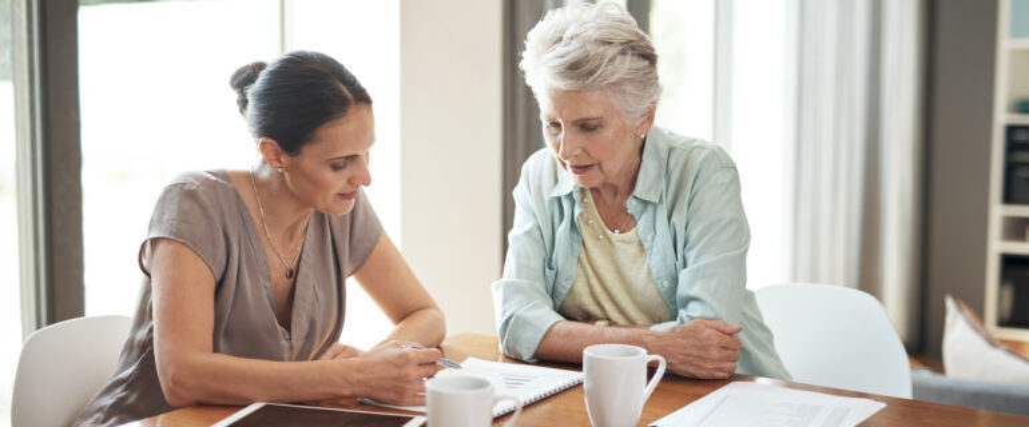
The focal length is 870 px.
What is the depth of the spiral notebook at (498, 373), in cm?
129.5
